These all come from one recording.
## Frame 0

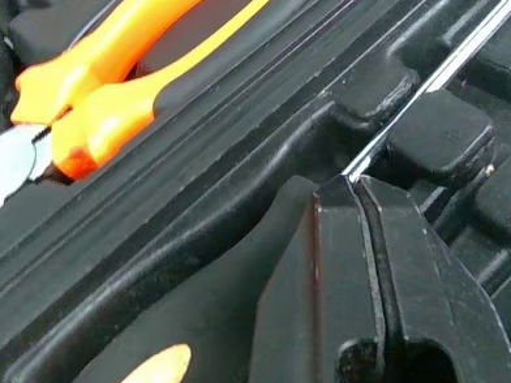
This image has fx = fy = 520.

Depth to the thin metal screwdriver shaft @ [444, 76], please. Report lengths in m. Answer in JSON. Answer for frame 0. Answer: {"answer_m": 0.115}
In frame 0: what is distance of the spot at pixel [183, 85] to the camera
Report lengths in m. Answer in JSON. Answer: {"answer_m": 0.126}
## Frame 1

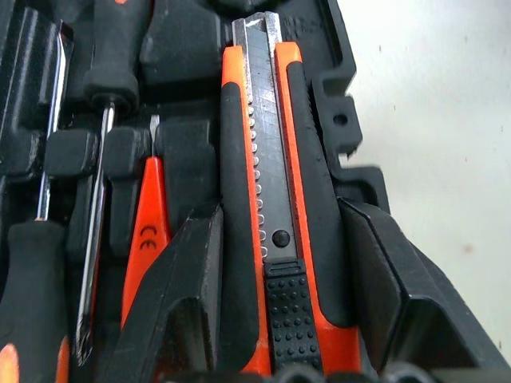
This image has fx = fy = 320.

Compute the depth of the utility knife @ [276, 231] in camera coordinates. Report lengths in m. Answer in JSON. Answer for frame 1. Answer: {"answer_m": 0.090}
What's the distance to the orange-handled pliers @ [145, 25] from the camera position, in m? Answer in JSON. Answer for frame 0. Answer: {"answer_m": 0.146}
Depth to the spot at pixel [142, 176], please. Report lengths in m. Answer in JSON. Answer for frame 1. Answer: {"answer_m": 0.109}
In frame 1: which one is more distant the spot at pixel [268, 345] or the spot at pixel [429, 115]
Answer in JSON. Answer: {"answer": "spot at pixel [429, 115]"}
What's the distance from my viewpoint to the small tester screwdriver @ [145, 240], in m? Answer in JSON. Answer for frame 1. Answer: {"answer_m": 0.099}
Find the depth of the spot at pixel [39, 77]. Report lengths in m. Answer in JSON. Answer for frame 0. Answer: {"answer_m": 0.146}
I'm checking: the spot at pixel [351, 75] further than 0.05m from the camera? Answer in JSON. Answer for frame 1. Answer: {"answer": true}
